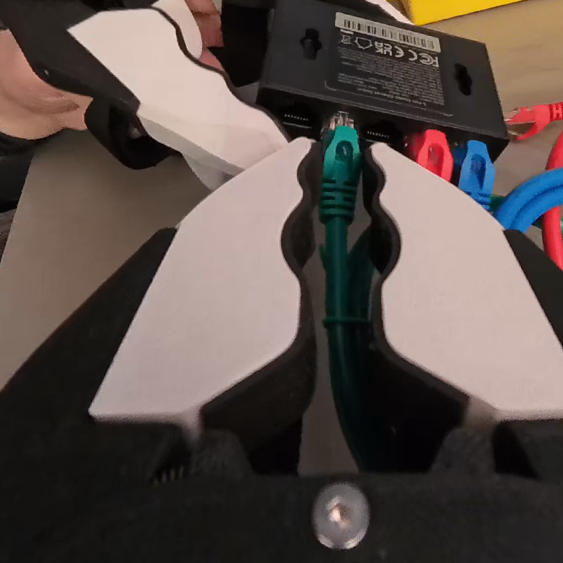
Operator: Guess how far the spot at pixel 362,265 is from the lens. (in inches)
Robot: 5.0 inches
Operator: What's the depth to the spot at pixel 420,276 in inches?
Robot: 3.3 inches
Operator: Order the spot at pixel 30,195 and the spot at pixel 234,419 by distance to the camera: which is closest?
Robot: the spot at pixel 234,419
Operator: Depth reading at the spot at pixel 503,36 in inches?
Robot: 9.9 inches
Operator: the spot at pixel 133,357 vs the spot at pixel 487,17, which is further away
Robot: the spot at pixel 487,17
